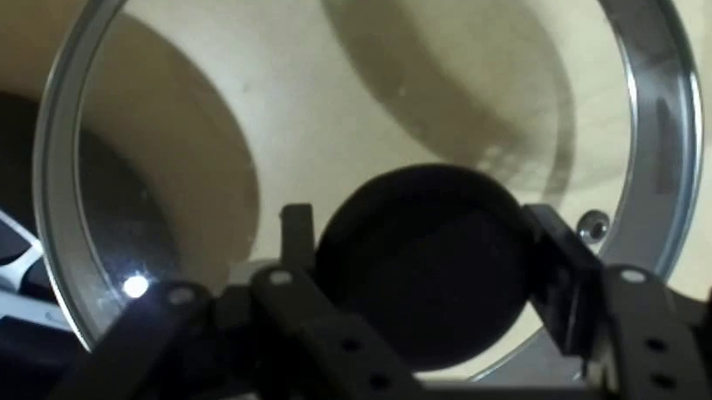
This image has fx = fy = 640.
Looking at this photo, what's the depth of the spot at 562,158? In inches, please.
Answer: 12.4 inches
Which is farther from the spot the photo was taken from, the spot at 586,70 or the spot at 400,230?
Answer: the spot at 586,70
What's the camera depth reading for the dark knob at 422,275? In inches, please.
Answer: 5.8 inches
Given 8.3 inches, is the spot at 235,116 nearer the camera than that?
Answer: no
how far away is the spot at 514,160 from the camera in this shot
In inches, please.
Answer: 12.5 inches
